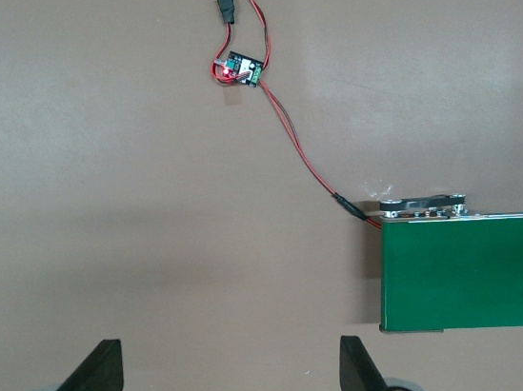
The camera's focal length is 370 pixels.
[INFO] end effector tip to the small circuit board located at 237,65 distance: 42.0cm
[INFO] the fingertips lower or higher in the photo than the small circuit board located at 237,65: lower
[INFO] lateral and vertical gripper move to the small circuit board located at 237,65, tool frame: 1.6cm to the left and 22.4cm up
